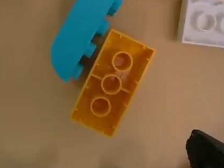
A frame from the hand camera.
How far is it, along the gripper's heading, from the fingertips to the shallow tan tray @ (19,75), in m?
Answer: 0.069 m
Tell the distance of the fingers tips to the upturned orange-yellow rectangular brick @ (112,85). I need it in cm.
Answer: 5.1 cm
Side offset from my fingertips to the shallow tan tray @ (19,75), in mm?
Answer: 52 mm left
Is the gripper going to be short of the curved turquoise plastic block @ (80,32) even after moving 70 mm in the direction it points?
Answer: no
